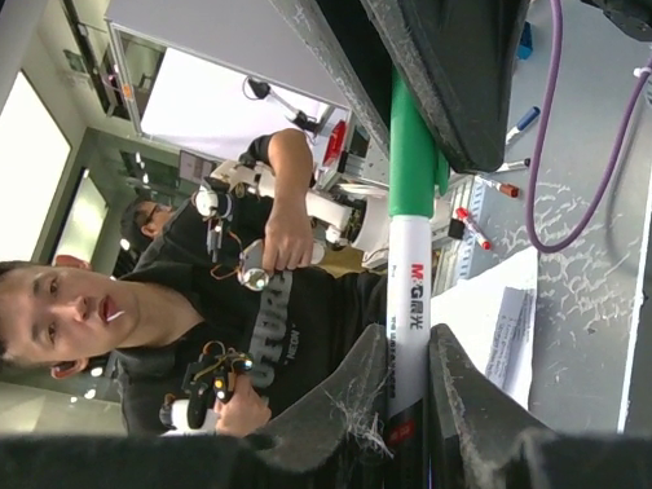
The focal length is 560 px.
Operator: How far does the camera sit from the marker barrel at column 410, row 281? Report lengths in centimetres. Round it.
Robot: approx. 13cm
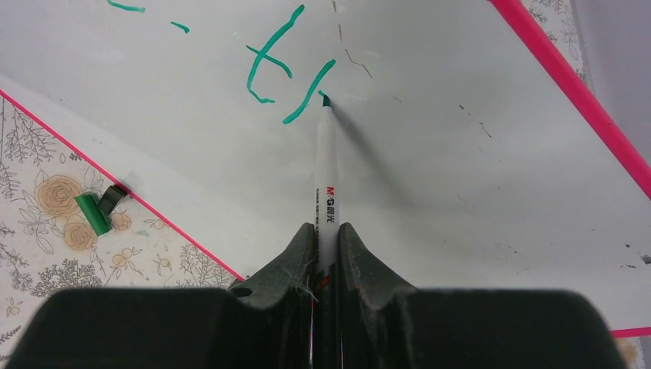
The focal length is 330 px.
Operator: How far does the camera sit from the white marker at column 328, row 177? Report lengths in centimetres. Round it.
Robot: approx. 14cm
